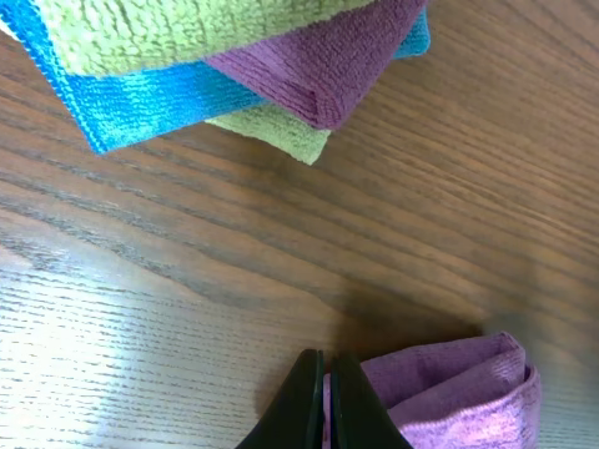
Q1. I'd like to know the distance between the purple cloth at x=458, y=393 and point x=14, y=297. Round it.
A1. 8 in.

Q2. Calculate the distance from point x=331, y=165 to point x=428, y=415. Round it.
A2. 5 in.

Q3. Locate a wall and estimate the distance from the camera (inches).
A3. There isn't a wall in this view.

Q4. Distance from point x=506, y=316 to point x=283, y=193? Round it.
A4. 6 in.

